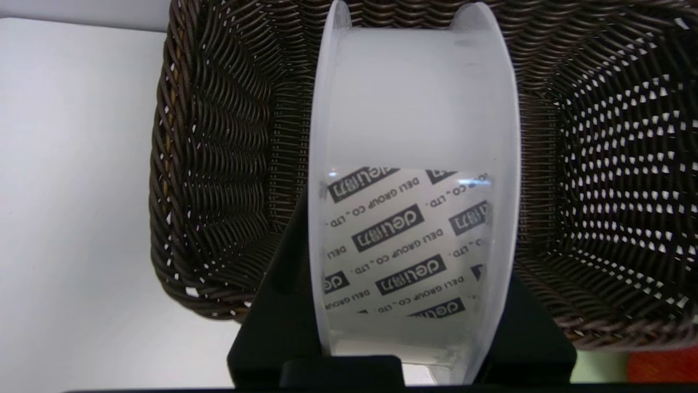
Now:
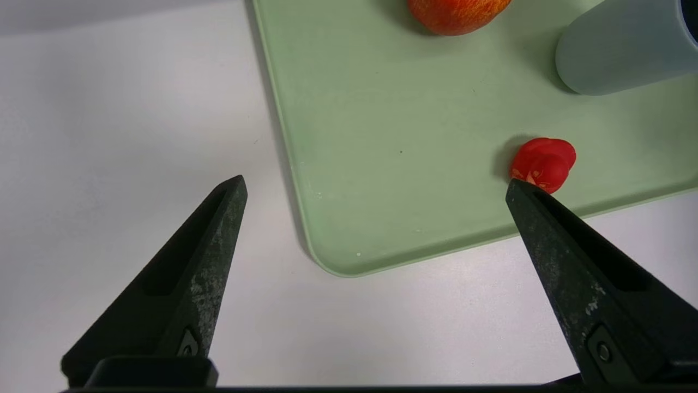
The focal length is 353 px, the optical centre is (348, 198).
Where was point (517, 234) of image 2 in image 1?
out of view
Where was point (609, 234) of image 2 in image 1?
out of view
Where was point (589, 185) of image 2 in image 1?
out of view
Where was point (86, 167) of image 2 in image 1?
out of view
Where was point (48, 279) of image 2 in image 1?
out of view
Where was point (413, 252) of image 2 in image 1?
out of view
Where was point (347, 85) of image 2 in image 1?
out of view
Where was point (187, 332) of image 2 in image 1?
on the gripper
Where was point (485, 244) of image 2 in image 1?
out of view
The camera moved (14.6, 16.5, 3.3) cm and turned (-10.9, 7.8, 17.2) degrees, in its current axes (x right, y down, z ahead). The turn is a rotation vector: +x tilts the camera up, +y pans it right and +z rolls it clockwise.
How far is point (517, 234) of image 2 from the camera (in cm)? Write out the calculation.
Match in image 1: out of view, so can't triangulate
Depth ≈ 29.4 cm
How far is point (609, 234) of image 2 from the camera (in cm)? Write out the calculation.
Match in image 1: out of view, so can't triangulate
Depth ≈ 31.4 cm
